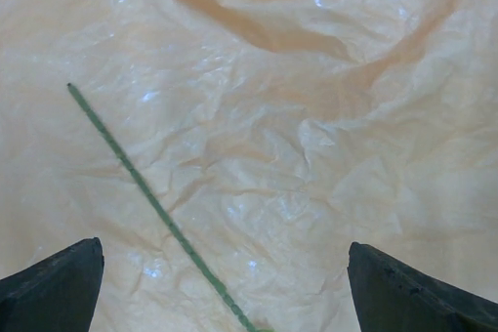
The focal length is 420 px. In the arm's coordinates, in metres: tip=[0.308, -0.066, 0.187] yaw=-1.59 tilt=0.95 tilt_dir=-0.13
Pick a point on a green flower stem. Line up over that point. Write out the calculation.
Green flower stem: at (212, 278)
Going straight down, the gripper lands at: (190, 238)
Offset right in the image ≈ 0.016 m
Offset up in the image ≈ -0.030 m
Image right, in the arm's axes = (cos(yaw), sin(yaw)) = (cos(-1.59), sin(-1.59)) = (-0.019, -1.000)
Image up, in the arm's axes = (-sin(yaw), cos(yaw)) = (1.000, -0.019)
Move = offset right × image right + offset up × image up = 0.016 × (-0.019, -1.000) + (-0.030) × (1.000, -0.019) = (-0.030, -0.015) m
Target = tip + move = (0.308, -0.066) + (-0.030, -0.015) = (0.278, -0.081) m
Length of the move = √((-0.030)² + (-0.015)²) = 0.034 m
Lined up before moving (within 0.02 m)? 0.034 ≥ 0.02, so no
